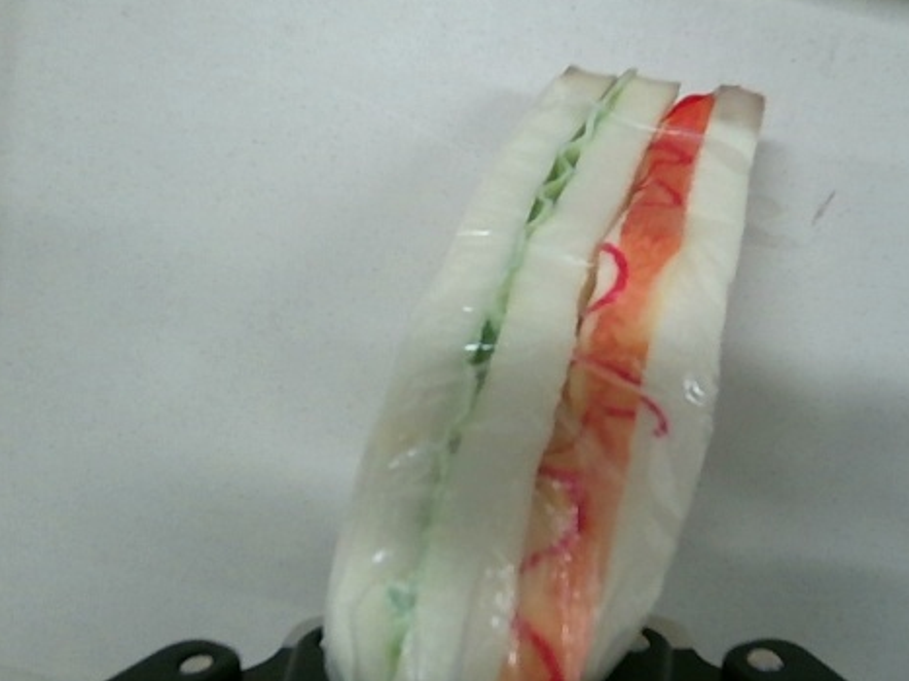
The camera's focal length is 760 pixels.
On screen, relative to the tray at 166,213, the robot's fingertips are lower.
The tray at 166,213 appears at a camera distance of 0.21 m.
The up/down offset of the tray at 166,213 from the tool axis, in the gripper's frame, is 0.08 m up.
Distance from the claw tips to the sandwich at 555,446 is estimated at 0.06 m.
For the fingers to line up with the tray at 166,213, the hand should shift 0.10 m to the left.
